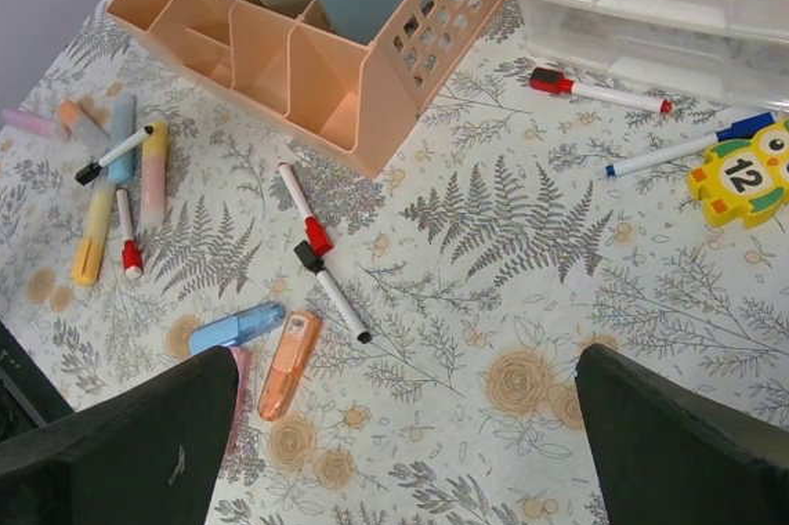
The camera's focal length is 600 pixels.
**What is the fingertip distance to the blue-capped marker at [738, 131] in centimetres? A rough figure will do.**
33

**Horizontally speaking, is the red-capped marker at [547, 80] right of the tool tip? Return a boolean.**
True

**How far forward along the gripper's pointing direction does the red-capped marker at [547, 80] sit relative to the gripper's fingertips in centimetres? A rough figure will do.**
32

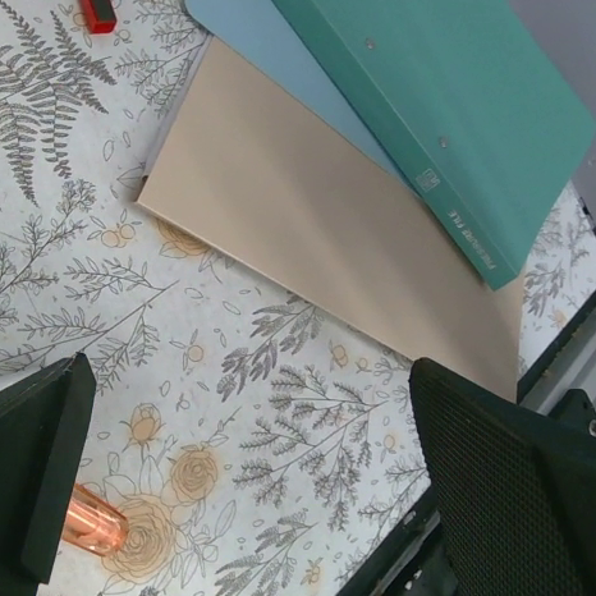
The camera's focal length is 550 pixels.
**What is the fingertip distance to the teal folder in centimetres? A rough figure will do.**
36

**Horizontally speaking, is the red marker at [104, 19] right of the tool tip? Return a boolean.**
False

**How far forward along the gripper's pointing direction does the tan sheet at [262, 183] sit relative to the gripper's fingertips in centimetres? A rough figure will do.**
18

